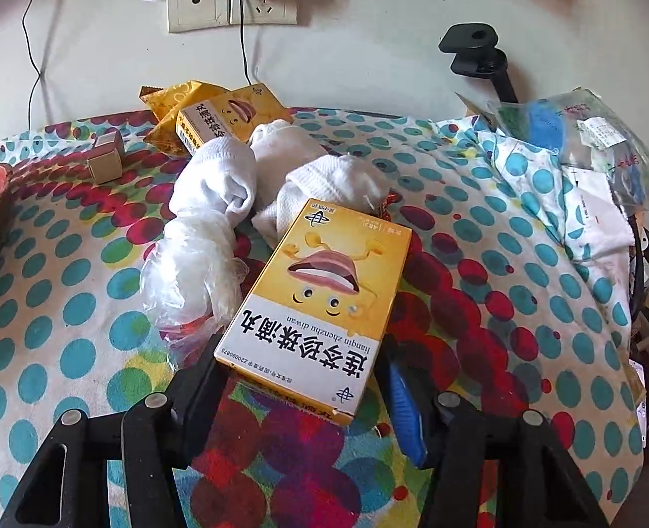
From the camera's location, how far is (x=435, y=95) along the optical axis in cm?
37.3

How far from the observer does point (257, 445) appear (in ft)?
0.349

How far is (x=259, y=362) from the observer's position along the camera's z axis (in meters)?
0.093

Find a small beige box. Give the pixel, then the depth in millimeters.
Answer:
(106, 159), 212 millimeters

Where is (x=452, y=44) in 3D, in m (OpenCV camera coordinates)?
(0.163, -0.266, 0.280)

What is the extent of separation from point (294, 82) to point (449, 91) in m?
0.223

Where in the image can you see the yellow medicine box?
[318, 303]

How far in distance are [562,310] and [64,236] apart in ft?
1.240

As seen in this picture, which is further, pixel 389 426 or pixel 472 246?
pixel 472 246

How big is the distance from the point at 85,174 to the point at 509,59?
1.890 feet

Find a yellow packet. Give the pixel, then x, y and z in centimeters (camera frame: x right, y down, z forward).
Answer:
[172, 117], at (-12.6, -12.5, 21.4)

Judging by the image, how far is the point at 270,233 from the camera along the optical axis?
17.2 centimetres

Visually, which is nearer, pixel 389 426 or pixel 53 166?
pixel 389 426

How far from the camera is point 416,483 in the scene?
3.90 inches

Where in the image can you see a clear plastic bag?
[194, 268]

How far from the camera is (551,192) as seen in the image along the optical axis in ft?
0.769

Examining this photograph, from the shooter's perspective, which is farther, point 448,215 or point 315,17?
point 315,17

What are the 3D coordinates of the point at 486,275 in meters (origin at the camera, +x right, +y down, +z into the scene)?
(0.109, 0.008, 0.186)

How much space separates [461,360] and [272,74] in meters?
0.387

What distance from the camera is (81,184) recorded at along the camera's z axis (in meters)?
0.222

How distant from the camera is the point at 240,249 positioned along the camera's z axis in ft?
0.596
